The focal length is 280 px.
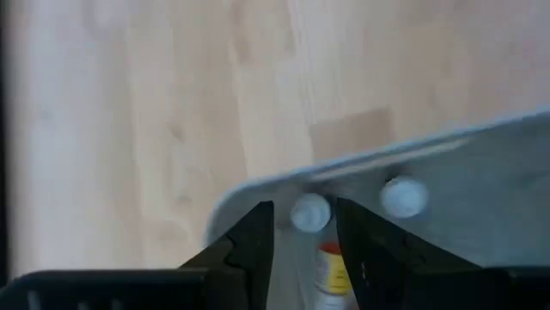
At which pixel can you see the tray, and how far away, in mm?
(481,182), 135 mm

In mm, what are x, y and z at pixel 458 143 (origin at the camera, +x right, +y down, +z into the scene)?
(91, -8, 139)

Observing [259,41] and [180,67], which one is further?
[180,67]

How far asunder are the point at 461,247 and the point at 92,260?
258 mm

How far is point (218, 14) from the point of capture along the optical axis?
0.197 metres

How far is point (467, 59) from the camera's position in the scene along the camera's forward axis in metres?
0.144

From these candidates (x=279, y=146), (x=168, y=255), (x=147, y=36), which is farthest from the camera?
(x=147, y=36)

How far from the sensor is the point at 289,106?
0.573 feet

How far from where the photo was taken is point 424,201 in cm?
12.7

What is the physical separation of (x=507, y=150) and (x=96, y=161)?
0.276m

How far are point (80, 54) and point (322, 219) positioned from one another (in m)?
0.254

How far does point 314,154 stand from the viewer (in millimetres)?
167

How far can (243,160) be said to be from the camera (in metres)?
0.183

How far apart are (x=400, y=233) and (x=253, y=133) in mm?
124

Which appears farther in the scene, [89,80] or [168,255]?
[89,80]

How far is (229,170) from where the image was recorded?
0.186 metres

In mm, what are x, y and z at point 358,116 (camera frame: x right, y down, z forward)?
(47, -24, 160)

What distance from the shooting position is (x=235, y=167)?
18.5 centimetres
